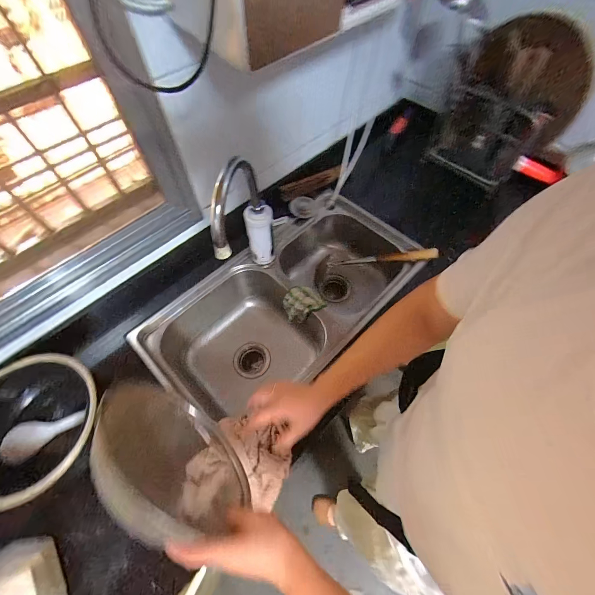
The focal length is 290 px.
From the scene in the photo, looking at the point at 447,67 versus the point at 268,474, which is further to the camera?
the point at 447,67

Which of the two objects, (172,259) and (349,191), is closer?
(172,259)

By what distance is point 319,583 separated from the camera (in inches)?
12.11

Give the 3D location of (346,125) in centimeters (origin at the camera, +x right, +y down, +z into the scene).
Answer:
(17.0, -59.7, 102.2)

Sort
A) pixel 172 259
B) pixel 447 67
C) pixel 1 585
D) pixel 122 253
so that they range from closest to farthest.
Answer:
pixel 1 585
pixel 122 253
pixel 172 259
pixel 447 67

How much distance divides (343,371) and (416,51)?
1.035m

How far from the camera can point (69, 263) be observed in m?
0.636

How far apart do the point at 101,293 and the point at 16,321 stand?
161 mm

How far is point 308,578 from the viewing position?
0.310 m

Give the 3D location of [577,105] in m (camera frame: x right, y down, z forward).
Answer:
(0.696, -0.478, 0.731)

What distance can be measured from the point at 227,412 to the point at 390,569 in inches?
19.15

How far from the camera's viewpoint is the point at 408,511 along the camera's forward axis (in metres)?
0.374

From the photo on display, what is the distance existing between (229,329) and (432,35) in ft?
3.538

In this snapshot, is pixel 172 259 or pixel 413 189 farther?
pixel 413 189

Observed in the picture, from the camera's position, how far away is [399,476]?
41.8cm

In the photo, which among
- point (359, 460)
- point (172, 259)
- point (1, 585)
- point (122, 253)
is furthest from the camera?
point (359, 460)

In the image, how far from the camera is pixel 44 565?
0.476 metres

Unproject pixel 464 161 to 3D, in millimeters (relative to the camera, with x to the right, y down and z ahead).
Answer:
(501, -408, 878)

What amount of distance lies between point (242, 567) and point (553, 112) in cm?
112.8

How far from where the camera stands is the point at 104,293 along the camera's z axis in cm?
71.3

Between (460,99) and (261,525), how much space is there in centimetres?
108.7

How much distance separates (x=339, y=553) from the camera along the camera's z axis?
1.082m

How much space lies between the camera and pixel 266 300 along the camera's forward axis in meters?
0.932
